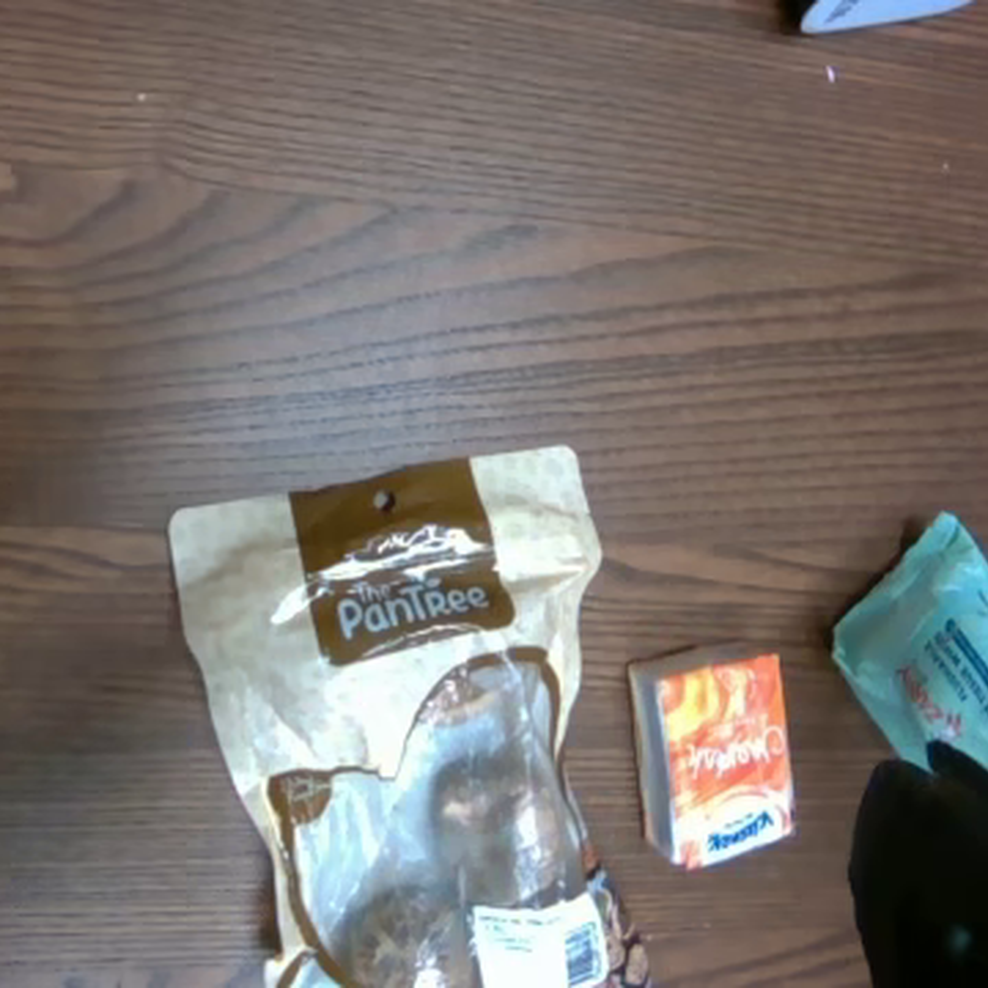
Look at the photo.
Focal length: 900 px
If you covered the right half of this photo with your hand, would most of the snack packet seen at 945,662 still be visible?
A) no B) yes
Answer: A) no
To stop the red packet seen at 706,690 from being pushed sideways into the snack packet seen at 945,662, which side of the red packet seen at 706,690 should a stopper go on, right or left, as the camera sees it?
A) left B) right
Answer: B) right
